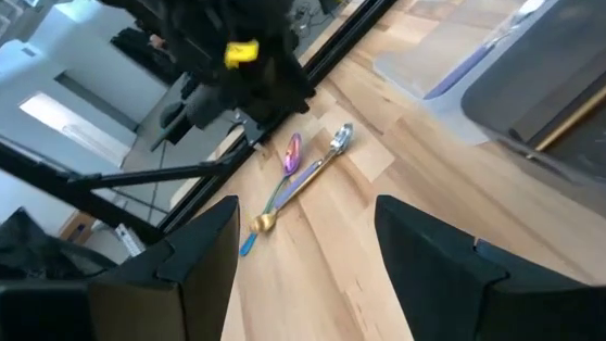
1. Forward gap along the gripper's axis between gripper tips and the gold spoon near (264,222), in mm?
349 mm or so.
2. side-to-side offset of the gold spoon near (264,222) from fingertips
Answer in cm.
That's 3.3 cm left.
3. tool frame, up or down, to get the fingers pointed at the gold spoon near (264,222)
The gripper should go down.
